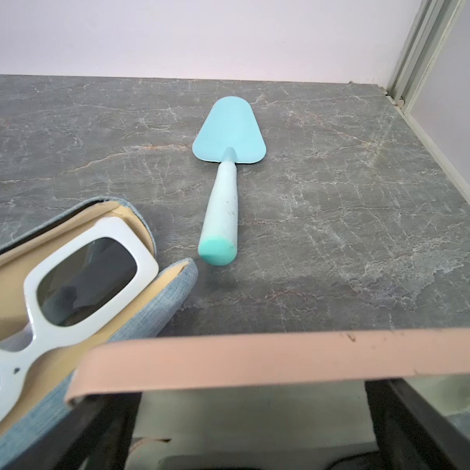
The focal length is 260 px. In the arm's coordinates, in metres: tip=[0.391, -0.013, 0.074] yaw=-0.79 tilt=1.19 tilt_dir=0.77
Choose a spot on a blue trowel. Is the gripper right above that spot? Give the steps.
Blue trowel: pixel (225, 191)
Going straight down, the gripper lands at: (251, 379)
Error right in the picture ≈ -0.020 m
Error up in the picture ≈ 0.134 m
Picture right, in the arm's axes = (cos(yaw), sin(yaw)) = (cos(-0.79), sin(-0.79)) = (0.704, -0.710)
Picture up, in the arm's axes = (-sin(yaw), cos(yaw)) = (0.710, 0.704)
Move = error right × picture right + error up × picture up = -0.020 × (0.704, -0.710) + 0.134 × (0.710, 0.704) = (0.081, 0.109) m
Goal = tip + move = (0.391, -0.013) + (0.081, 0.109) = (0.472, 0.096) m
Length of the move = √(0.081² + 0.109²) = 0.136 m
Lined up (within 0.02 m)? 0.136 ≥ 0.02, so no
